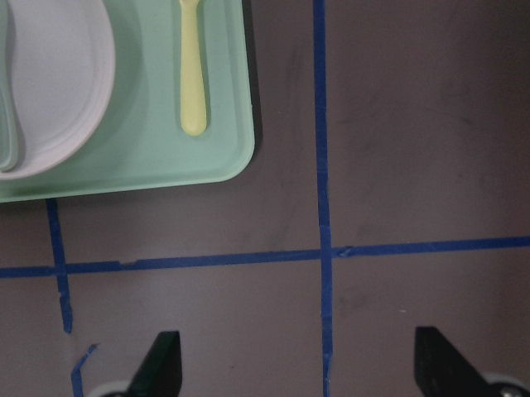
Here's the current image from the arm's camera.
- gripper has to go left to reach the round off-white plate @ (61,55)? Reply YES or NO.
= YES
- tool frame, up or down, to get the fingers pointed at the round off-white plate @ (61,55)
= up
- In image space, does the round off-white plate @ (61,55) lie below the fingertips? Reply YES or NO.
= NO
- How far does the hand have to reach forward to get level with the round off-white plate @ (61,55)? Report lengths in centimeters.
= 17.2
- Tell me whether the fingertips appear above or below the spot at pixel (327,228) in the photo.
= below
